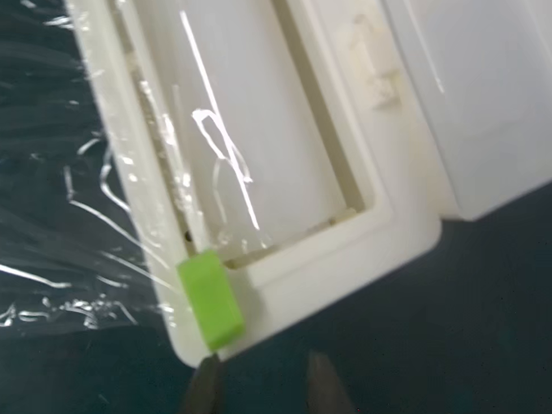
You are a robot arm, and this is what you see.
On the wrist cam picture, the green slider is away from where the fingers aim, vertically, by 18 mm up.
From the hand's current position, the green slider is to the left.
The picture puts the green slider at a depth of 103 mm.
